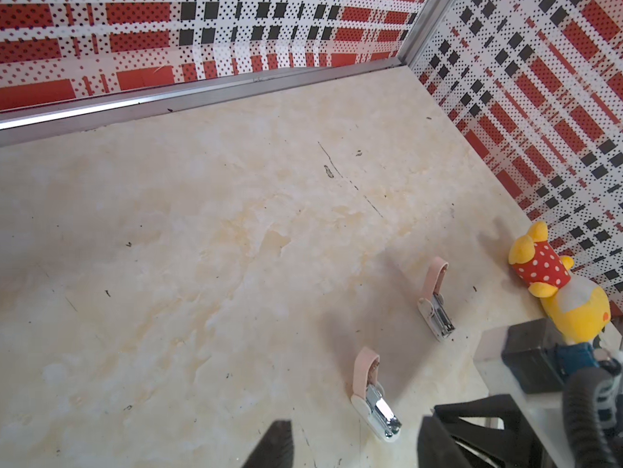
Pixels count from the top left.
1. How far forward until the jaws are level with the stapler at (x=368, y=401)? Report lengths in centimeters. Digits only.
17.5
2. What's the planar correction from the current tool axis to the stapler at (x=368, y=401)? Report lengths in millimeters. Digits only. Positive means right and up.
(+17, -192)
